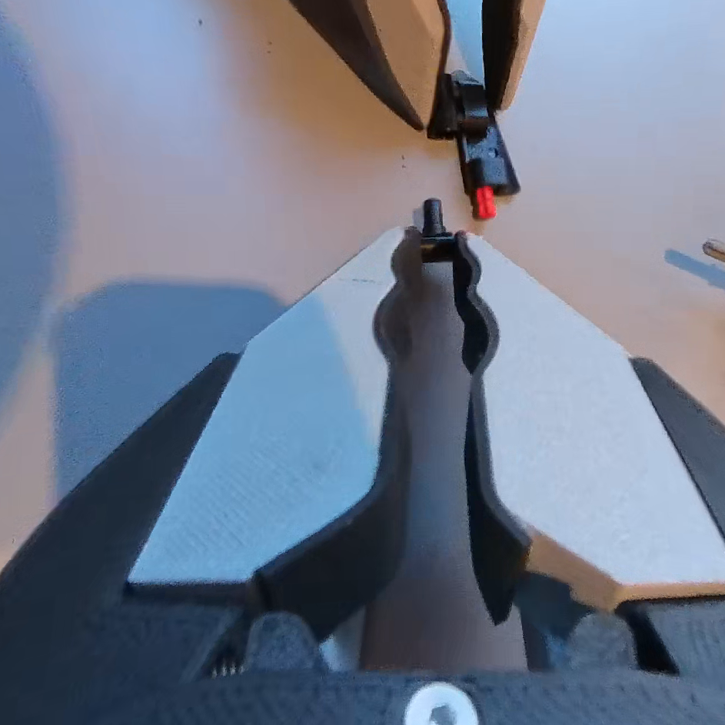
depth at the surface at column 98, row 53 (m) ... 0.150
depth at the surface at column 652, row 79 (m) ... 0.175
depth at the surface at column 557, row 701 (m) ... 0.053
